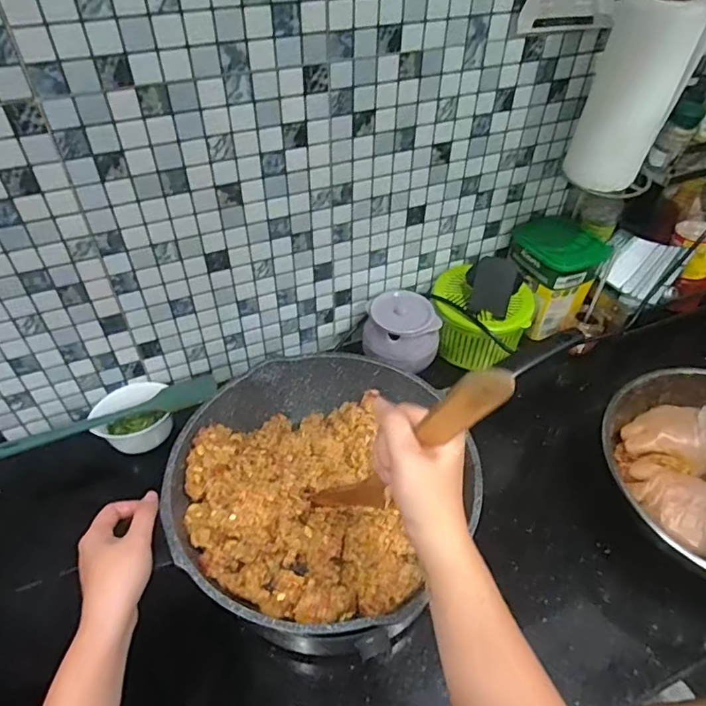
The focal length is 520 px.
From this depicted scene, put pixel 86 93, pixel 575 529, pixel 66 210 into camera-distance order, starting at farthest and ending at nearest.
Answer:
pixel 575 529, pixel 66 210, pixel 86 93

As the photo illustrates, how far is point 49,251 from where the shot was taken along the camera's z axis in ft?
1.968

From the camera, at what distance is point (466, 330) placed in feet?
2.636

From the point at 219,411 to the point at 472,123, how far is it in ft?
1.676

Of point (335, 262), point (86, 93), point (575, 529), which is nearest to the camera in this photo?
point (86, 93)

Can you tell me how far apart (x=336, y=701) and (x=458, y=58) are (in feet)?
2.457

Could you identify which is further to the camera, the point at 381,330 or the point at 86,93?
the point at 381,330

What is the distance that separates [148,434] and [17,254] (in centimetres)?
28.0

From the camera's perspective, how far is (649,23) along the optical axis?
580mm

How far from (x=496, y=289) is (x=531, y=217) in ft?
0.588

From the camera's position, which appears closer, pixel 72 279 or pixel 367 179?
pixel 72 279

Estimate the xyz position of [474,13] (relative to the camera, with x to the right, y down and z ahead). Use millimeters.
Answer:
(143, -400, 616)

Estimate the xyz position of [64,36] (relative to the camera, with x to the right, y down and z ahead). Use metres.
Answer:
(-0.262, -0.288, 0.476)

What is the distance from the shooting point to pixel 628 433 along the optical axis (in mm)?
703

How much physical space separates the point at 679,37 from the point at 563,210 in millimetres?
342

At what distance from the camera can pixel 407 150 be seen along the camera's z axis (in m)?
0.705

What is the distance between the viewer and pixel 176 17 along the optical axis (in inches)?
19.81

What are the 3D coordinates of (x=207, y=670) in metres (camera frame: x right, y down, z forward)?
(-0.181, 0.394, 0.650)

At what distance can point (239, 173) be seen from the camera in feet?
2.068

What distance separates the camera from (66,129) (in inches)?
20.74

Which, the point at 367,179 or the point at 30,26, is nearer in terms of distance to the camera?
the point at 30,26

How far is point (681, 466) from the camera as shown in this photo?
0.642 meters

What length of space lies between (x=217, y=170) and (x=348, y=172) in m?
0.170
